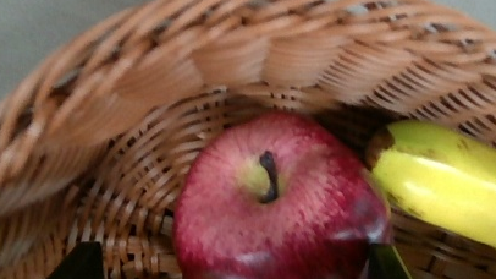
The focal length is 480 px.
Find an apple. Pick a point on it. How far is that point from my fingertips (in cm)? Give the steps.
Where the fingertips would meet: at (234, 273), depth: about 16.4 cm
Apple: at (279, 217), depth: about 14.4 cm
Forward = object depth - fingertip depth = 14.4 - 16.4 = -2.0 cm
Right of the fingertips: about 1.5 cm
Down from the fingertips: about -2.5 cm
Total distance = sqrt(forward^2 + right^2 + down^2) = sqrt((-2.0)^2 + 1.5^2 + (-2.5)^2) = 3.5 cm
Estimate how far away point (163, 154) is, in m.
0.19
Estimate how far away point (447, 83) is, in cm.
17.4
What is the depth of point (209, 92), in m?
0.18
